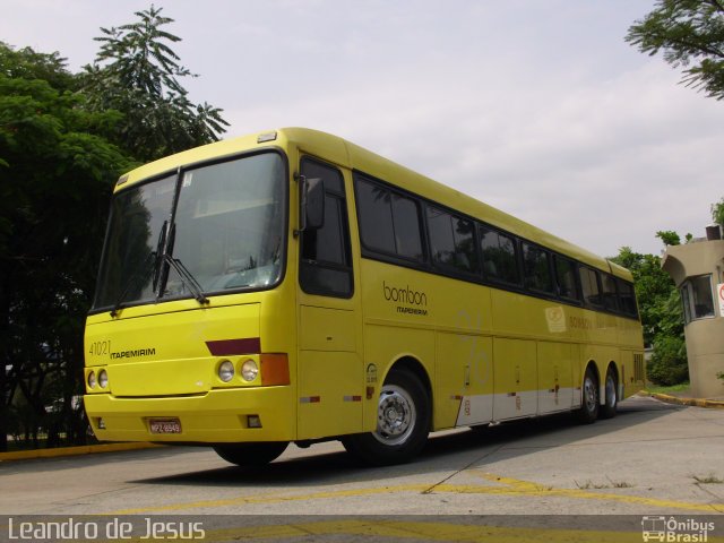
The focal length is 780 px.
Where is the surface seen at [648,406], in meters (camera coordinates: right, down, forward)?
(7.99, 3.77, 21.61)

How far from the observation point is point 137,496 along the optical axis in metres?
6.95

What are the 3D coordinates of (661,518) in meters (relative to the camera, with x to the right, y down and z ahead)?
(1.90, 1.57, 4.93)

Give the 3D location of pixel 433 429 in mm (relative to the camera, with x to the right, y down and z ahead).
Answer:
(832, 1828, 8984)

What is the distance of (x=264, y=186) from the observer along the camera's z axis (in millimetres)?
7395

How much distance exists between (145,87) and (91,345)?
42.8ft

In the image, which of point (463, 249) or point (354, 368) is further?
point (463, 249)

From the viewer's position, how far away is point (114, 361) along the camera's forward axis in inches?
306

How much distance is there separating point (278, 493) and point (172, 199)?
10.5 ft

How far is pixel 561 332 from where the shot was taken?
44.7ft

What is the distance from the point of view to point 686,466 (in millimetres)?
7211

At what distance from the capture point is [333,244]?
7742mm

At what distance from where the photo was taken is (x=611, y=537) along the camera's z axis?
445cm

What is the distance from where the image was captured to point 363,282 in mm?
8031

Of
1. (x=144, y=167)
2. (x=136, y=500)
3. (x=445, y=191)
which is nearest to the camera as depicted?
(x=136, y=500)

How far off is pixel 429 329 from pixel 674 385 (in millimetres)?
34481

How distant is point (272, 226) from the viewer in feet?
23.5

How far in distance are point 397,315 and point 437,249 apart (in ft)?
4.98

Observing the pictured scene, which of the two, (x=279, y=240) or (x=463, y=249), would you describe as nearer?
(x=279, y=240)

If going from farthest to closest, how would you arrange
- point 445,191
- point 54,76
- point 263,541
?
point 54,76 → point 445,191 → point 263,541

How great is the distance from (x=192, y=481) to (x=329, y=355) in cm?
209

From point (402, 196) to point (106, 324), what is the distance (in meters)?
3.63

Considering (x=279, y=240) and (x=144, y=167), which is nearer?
(x=279, y=240)
